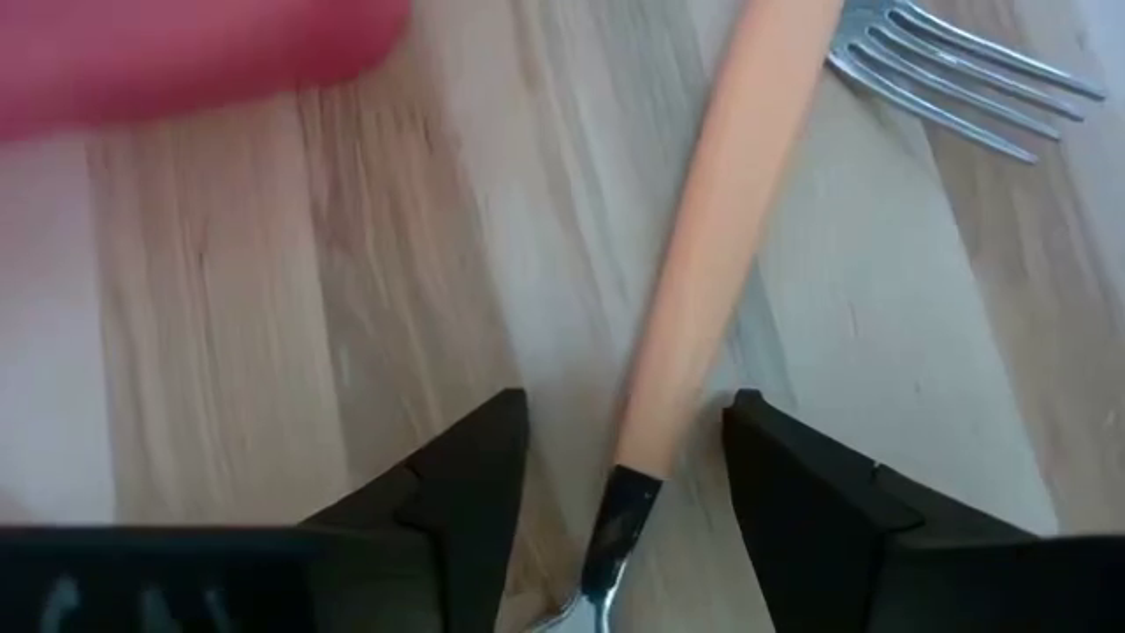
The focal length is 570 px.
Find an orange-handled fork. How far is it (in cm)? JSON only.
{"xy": [705, 264], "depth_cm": 10.0}
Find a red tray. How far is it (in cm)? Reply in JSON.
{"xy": [159, 51], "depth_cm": 10.2}
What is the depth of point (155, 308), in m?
0.10
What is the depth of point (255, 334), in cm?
10.1
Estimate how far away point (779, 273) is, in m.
0.11
